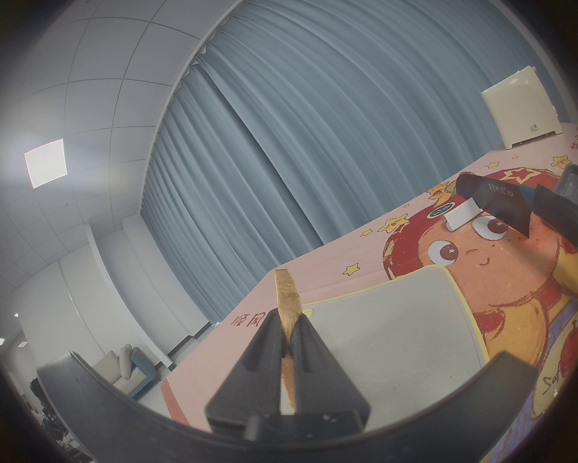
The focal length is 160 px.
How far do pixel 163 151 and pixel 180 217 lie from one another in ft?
3.014

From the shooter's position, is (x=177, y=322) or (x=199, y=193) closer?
(x=199, y=193)

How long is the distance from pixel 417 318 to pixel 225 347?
1.150ft

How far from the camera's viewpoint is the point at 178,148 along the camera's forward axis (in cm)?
141.1

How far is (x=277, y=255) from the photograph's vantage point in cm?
130.4

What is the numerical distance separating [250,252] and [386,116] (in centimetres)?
144.2

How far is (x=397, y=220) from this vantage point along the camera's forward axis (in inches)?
13.10

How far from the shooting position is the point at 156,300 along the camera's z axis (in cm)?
235.6

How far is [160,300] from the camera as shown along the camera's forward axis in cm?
241.5

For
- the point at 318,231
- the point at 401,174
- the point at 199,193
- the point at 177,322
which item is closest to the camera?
the point at 401,174

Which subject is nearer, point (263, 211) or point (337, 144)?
point (337, 144)

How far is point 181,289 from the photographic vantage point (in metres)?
2.641

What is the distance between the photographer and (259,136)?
3.159 feet

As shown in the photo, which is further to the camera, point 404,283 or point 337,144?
point 337,144

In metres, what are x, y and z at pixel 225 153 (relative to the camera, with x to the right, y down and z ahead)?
(-0.514, -0.630, 1.130)

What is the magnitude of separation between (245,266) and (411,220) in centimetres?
147.7

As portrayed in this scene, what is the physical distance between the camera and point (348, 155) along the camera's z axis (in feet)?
2.631

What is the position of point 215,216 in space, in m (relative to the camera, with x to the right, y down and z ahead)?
(-0.729, -0.148, 1.474)

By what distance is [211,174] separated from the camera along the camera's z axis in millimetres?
1315

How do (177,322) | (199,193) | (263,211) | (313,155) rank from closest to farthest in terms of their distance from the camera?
(313,155), (263,211), (199,193), (177,322)

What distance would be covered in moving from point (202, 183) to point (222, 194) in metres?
0.302

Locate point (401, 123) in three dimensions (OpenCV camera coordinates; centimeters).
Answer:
(60.0, -57.6, 61.9)

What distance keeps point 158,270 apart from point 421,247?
12.157 ft
